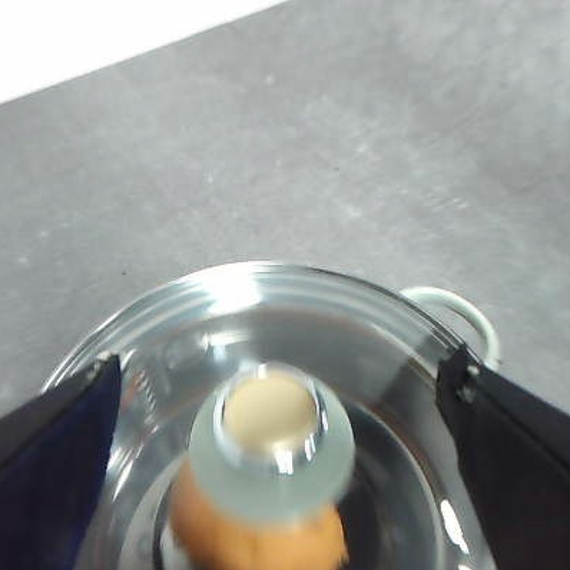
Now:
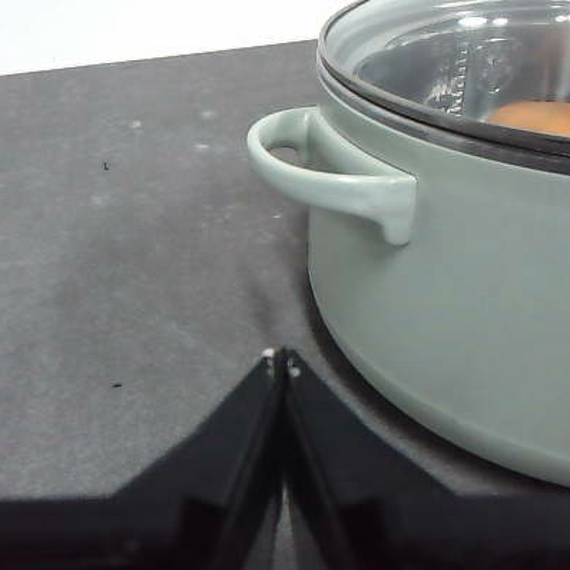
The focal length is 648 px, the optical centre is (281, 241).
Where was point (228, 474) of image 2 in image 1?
on the gripper
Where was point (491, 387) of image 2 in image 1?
out of view
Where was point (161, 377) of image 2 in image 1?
out of view
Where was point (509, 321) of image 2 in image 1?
out of view
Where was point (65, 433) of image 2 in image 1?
out of view
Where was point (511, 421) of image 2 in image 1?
out of view
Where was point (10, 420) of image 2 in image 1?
out of view
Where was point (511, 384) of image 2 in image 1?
out of view
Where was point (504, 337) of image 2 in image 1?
out of view
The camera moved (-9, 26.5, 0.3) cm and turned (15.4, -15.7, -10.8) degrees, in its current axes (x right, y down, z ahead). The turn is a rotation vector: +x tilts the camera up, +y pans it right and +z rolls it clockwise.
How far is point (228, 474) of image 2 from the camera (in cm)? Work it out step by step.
In image 1: it moves with the camera, so can't triangulate
Depth by eye ≈ 8.4 cm
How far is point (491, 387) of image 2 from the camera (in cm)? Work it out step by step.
In image 1: out of view, so can't triangulate
Depth by eye ≈ 21.9 cm
